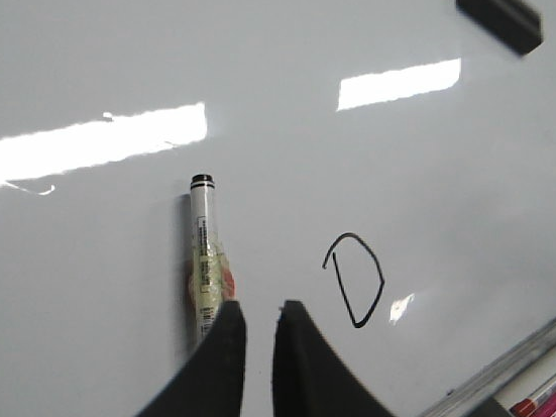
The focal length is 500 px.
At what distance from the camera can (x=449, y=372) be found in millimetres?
382

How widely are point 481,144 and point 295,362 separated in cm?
46.3

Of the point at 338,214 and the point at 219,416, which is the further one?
the point at 338,214

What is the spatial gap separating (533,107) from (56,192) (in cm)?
52.3

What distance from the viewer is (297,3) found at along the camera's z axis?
1.357 feet

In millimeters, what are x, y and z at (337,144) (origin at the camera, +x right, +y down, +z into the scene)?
(47, -50, 389)

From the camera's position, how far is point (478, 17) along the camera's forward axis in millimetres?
548

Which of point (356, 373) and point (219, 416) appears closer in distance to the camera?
point (219, 416)

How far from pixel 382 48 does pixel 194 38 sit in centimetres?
19.4

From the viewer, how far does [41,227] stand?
0.254m

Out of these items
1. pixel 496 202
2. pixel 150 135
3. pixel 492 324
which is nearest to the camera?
pixel 150 135

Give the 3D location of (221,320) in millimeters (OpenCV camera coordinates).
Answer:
(-11, 22, 100)

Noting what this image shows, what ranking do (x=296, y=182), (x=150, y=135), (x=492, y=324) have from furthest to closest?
1. (x=492, y=324)
2. (x=296, y=182)
3. (x=150, y=135)

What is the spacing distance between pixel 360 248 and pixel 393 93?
158 millimetres

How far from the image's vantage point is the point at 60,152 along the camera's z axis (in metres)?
0.270

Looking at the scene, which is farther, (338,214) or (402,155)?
(402,155)

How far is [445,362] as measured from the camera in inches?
15.03

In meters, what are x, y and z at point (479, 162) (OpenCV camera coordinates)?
(0.193, -0.045, 0.485)

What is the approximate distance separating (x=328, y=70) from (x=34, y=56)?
224 millimetres

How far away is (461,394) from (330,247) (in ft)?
0.492

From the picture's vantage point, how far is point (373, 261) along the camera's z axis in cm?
37.4

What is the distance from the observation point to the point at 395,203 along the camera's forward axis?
1.326ft

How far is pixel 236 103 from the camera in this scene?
0.348 metres
